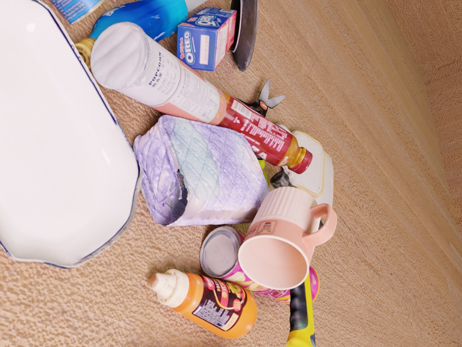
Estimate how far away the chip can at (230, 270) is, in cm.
63.5
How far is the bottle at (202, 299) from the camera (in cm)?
52.5
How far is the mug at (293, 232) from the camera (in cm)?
53.7
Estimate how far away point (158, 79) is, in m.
0.508
